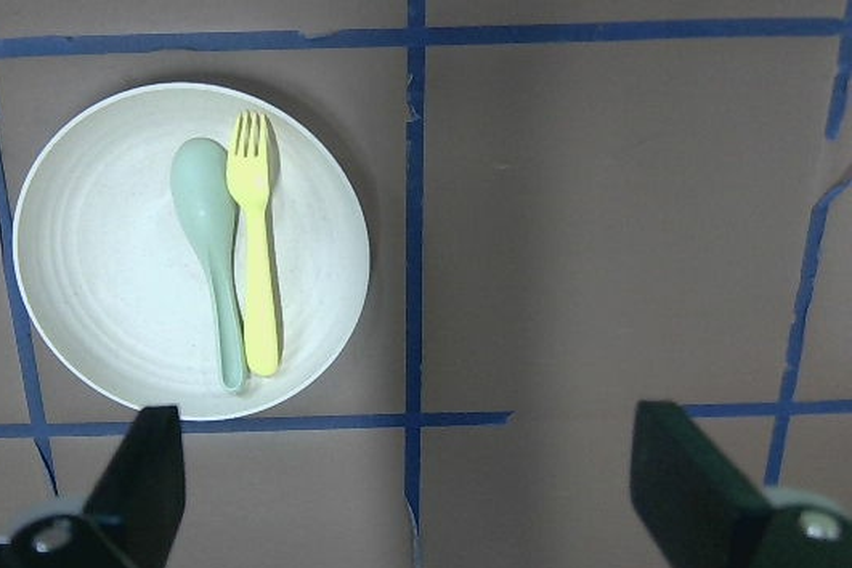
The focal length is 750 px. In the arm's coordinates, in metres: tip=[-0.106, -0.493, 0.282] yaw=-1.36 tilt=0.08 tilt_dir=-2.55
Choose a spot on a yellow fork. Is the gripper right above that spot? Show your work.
Yellow fork: pixel (247, 172)
Spot straight below the gripper: (367, 170)
Gap right in the image: about -0.066 m
Gap up in the image: about 0.005 m
Image right, in the arm's axes = (cos(yaw), sin(yaw)) = (cos(-1.36), sin(-1.36)) = (0.209, -0.978)
Image up, in the arm's axes = (-sin(yaw), cos(yaw)) = (0.978, 0.209)
Move = gap right * image right + gap up * image up = -0.066 * (0.209, -0.978) + 0.005 * (0.978, 0.209) = (-0.009, 0.066) m
Goal = tip + move = (-0.106, -0.493) + (-0.009, 0.066) = (-0.115, -0.427) m
Distance to move = sqrt((-0.009)^2 + 0.066^2) = 0.067 m
Lined up (within 0.02 m)? 0.067 >= 0.02, so no
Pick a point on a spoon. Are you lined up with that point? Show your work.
Spoon: pixel (207, 212)
Spot straight below the gripper: (367, 170)
Gap right in the image: about -0.091 m
Gap up in the image: about -0.018 m
Image right, in the arm's axes = (cos(yaw), sin(yaw)) = (cos(-1.36), sin(-1.36)) = (0.209, -0.978)
Image up, in the arm's axes = (-sin(yaw), cos(yaw)) = (0.978, 0.209)
Move = gap right * image right + gap up * image up = -0.091 * (0.209, -0.978) + (-0.018) * (0.978, 0.209) = (-0.037, 0.085) m
Goal = tip + move = (-0.106, -0.493) + (-0.037, 0.085) = (-0.143, -0.408) m
Distance to move = sqrt((-0.037)^2 + 0.085^2) = 0.093 m
Lined up (within 0.02 m)? 0.093 >= 0.02, so no
